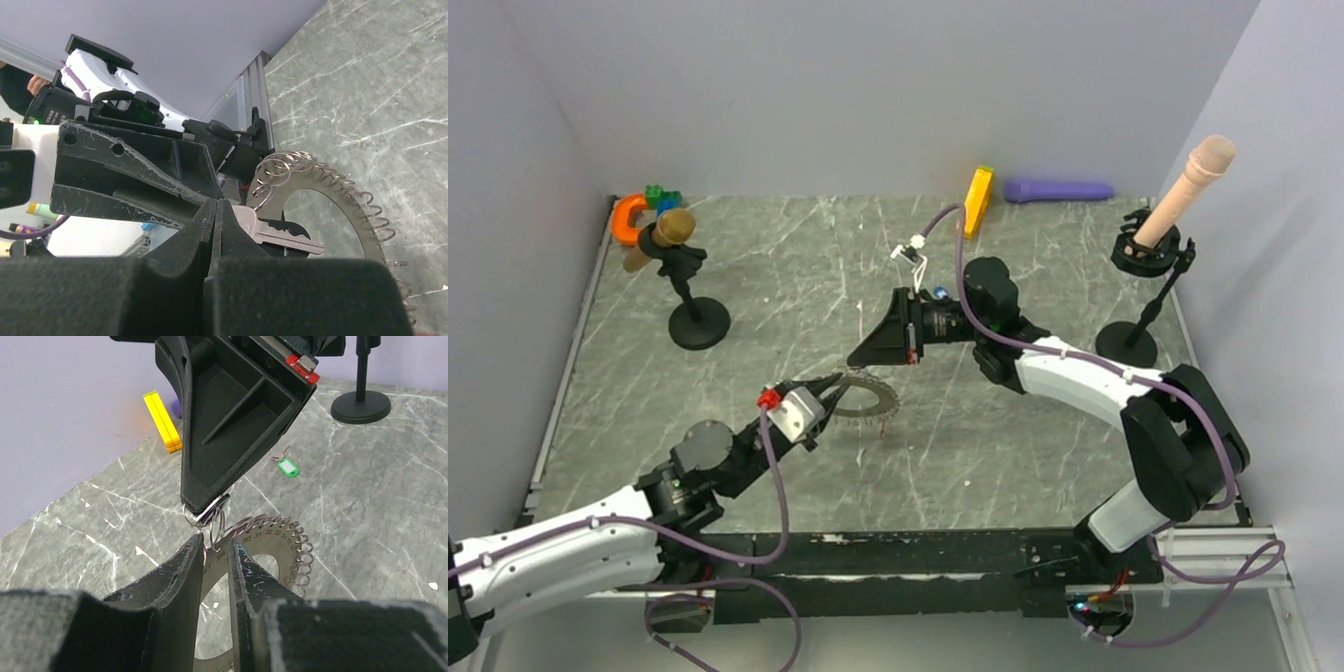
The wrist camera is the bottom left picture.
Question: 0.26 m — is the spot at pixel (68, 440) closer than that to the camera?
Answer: no

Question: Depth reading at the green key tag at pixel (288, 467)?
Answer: roughly 0.516 m

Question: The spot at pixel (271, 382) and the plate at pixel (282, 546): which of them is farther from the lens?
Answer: the plate at pixel (282, 546)

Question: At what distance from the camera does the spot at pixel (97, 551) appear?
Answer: roughly 0.490 m

